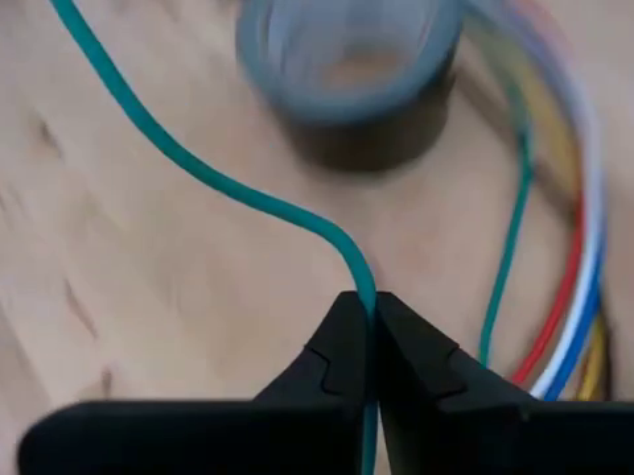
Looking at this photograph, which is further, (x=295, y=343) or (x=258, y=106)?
(x=258, y=106)

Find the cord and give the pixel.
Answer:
(215, 178)

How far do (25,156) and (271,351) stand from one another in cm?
23.6

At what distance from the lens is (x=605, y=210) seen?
214 mm

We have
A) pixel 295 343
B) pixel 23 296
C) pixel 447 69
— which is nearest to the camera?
pixel 447 69

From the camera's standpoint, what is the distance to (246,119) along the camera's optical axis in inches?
11.01

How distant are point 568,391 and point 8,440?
30.9 centimetres

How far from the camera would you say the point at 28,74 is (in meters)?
0.338

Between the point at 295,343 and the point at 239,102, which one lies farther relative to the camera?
the point at 239,102

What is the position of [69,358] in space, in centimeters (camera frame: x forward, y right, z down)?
(26.2, -14.9, 7.3)

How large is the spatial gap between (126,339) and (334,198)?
14.9 centimetres

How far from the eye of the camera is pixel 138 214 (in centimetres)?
27.9

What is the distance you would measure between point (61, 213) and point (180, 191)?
8.8 cm

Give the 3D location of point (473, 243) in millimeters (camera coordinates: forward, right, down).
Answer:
(226, 84, 3)

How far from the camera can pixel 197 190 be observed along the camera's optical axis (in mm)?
274

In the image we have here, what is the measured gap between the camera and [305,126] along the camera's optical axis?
0.192m

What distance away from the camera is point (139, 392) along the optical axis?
0.246 meters

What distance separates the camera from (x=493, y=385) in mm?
60

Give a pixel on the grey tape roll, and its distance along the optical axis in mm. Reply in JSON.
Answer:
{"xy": [353, 71], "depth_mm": 271}
